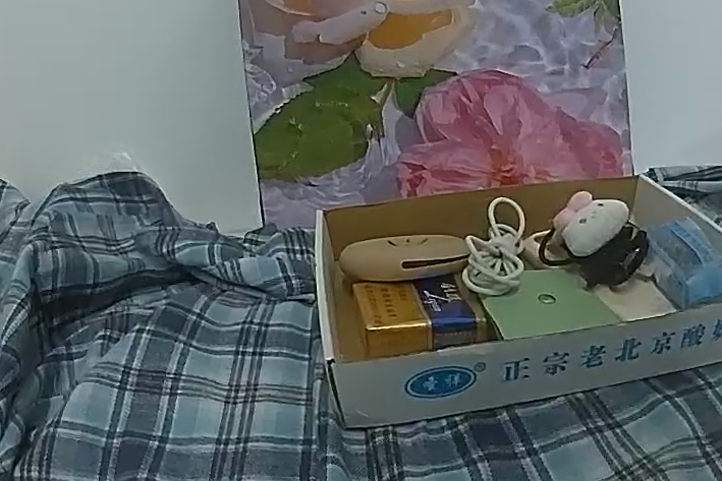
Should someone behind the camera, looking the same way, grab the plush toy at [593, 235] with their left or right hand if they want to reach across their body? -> left
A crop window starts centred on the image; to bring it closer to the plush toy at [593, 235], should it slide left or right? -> right
